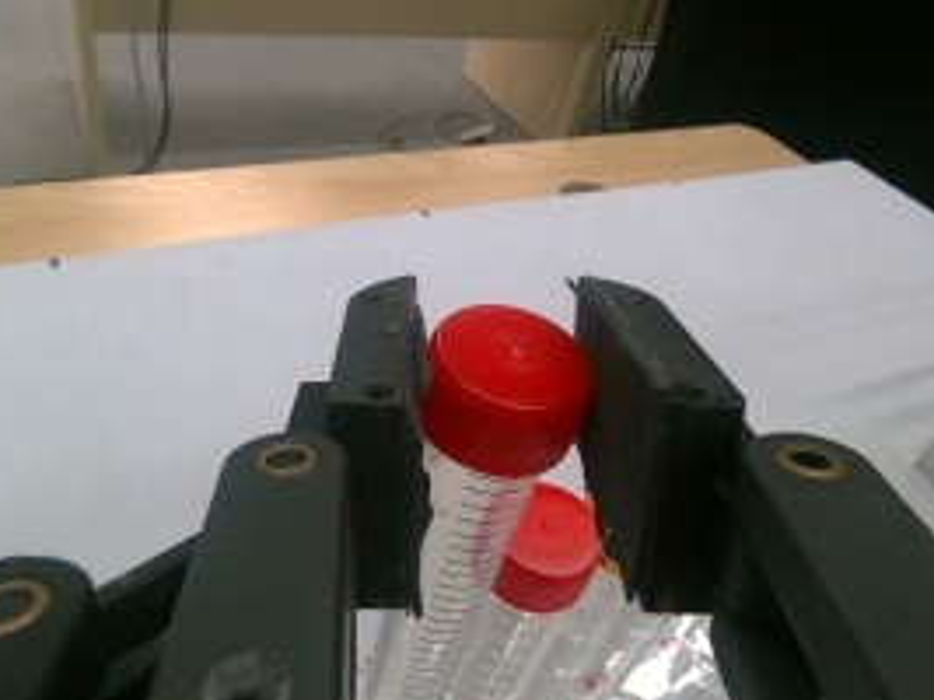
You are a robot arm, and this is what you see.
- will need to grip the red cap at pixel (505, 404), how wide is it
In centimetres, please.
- about 1.9 cm
